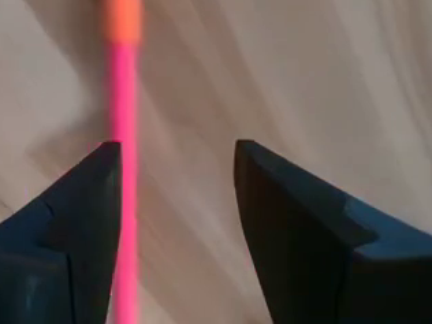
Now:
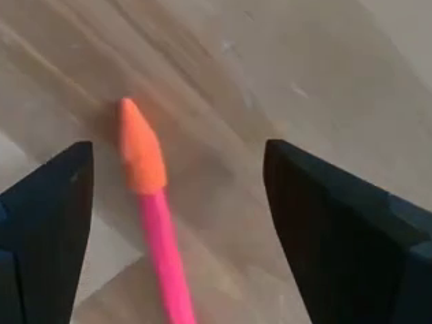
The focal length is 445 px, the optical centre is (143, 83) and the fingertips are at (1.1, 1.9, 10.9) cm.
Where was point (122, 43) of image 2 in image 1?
out of view
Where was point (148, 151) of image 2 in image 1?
[128, 10]
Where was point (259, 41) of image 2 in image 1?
out of view
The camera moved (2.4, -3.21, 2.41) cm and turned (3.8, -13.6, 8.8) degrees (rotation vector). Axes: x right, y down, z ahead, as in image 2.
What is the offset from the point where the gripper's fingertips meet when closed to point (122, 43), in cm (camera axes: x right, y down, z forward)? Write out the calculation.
Same point in image 1: out of view, so can't triangulate
Depth by eye ≈ 11.0 cm
Right of the camera = (x − centre x) × depth / focal length = (122 − 143) × 11.0 / 445 = -0.5 cm
Down from the camera = (y − centre y) × depth / focal length = (43 − 83) × 11.0 / 445 = -1.0 cm
Offset = (right, down, depth) − fingertips = (-0.5, -1.0, 11.0) − (1.1, 1.9, 10.9) = (-1.6, -2.9, 0.1) cm
Between the fingers? no
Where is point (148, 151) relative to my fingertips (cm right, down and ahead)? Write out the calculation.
Same point in image 1: (128, 10)
Lens distortion: small
Without the rotation = (128, 10) rotated by (-3.8, 13.6, -8.8) degrees = (225, 34)
Disparity in y = 34 − 151 = -117 px
Pixels from centre = 34 − 83 = -49 px
Depth = (focal length × move down − pixels from centre × move ahead) / disparity = (445 × (-3.21) − (-49) × 2.41) / (-117) = (-1428.45 − (-118.09)) / (-117) = -1310.36 / (-117) = 11.2 cm
Right of the camera = (x − centre x) × depth / focal length = (148 − 143) × 11.2 / 445 = 0.1 cm
Down from the camera = (y − centre y) × depth / focal length = (151 − 83) × 11.2 / 445 = 1.7 cm
Offset = (right, down, depth) − fingertips = (0.1, 1.7, 11.2) − (1.1, 1.9, 10.9) = (-1.0, -0.2, 0.3) cm
Between the fingers? yes
